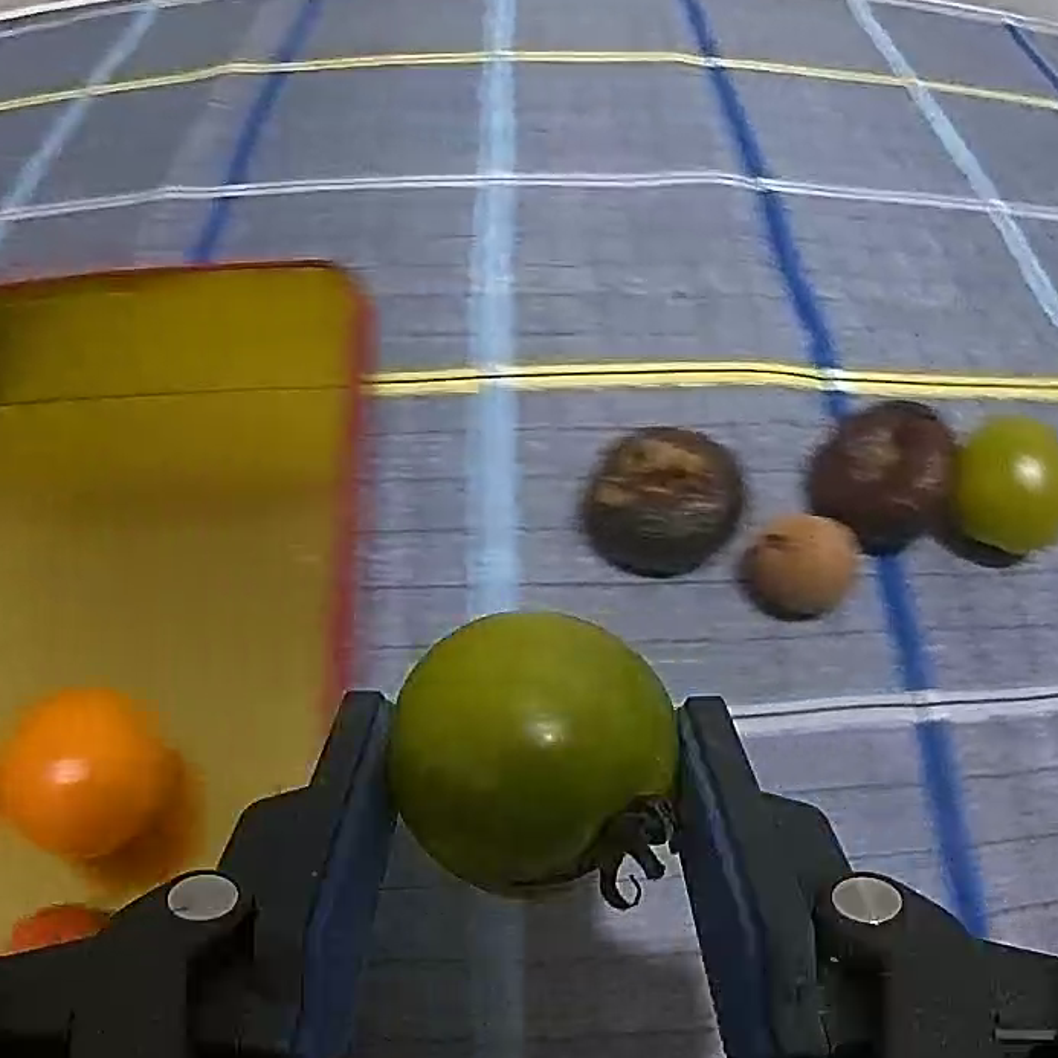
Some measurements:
A robot must accept the correct claim about distance to the camera. Which does it accept: the round green fruit near x=529, y=725 is nearer or the tangerine near x=87, y=767 is nearer? The round green fruit is nearer.
Would a small pan to the left move the tangerine near x=87, y=767 closer to the edge of the picture? No.
If the round green fruit near x=529, y=725 were moved halfway toward the tangerine near x=87, y=767, would it then be right of the tangerine near x=87, y=767 in the camera's view? Yes.
Moving straight at a fixed speed, which of the tangerine near x=87, y=767 or the round green fruit near x=529, y=725 would take the camera fewer seconds to touch? The round green fruit.
